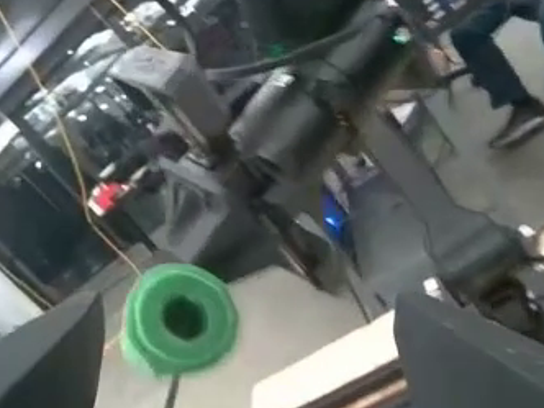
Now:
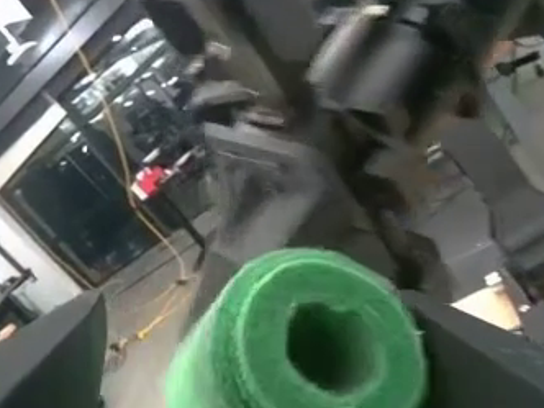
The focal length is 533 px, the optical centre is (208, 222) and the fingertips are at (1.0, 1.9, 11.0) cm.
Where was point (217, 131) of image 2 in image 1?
[166, 163]
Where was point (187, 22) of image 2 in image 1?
[142, 96]
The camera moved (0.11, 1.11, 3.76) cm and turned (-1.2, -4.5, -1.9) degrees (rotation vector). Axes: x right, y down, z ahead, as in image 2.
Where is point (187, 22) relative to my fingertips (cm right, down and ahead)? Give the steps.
In image 1: (142, 96)
Lens distortion: small
Without the rotation = (142, 96) rotated by (1.2, 4.5, 1.9) degrees = (188, 84)
Parallax in y = 84 - 22 = 62 px
Pixels from centre = 84 - 222 = -138 px
Depth = (focal length * move down - pixels from centre * move ahead) / parallax = (533 * 1.11 - (-138) * 3.76) / 62 = (591.63 - (-518.88)) / 62 = 1110.51 / 62 = 17.9 cm
Right of the camera = (x - centre x) * depth / focal length = (187 - 208) * 17.9 / 533 = -0.7 cm
Down from the camera = (y - centre y) * depth / focal length = (22 - 222) * 17.9 / 533 = -6.7 cm
From the fingertips = (right, down, depth) - fingertips = (-0.7, -6.7, 17.9) - (1.0, 1.9, 11.0) = (-1.7, -8.6, 6.9) cm
Would the fingertips close on that exact spot? no
